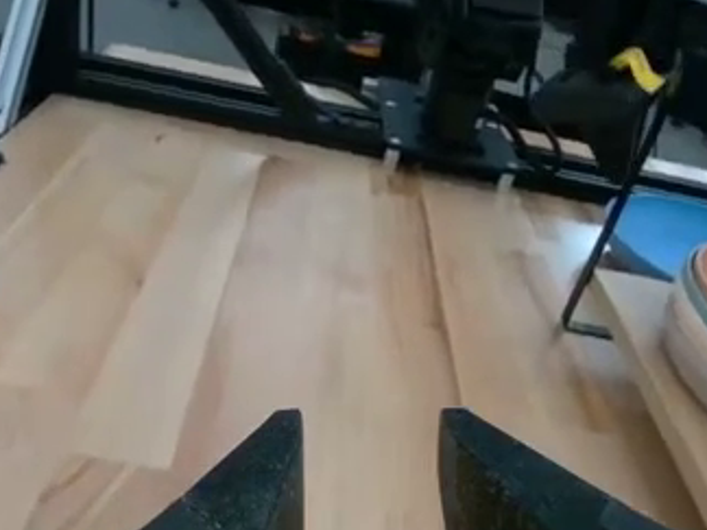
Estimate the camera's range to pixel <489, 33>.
60.2 centimetres

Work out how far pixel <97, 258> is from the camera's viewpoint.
41.8 centimetres

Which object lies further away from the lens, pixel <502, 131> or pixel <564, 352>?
Pixel <502, 131>

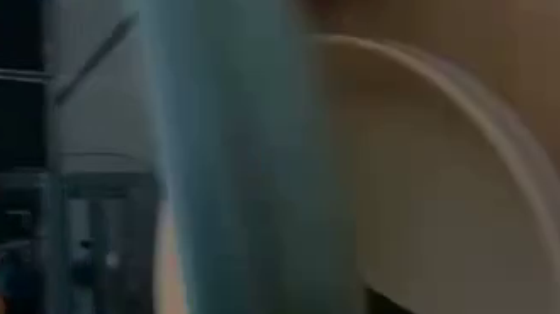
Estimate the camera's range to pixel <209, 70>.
6.5 centimetres

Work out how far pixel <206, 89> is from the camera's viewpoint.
6.5 centimetres

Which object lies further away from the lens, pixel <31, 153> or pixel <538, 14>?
Pixel <31, 153>

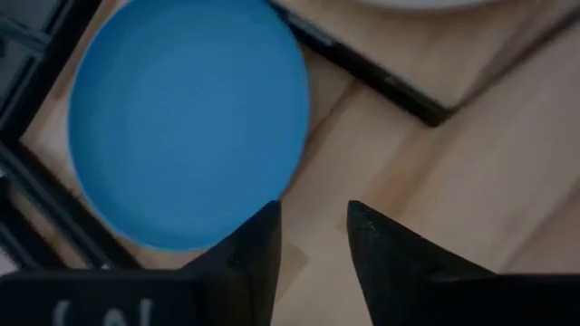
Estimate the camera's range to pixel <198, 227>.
18.4 centimetres

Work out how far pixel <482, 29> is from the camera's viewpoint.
18.1 centimetres

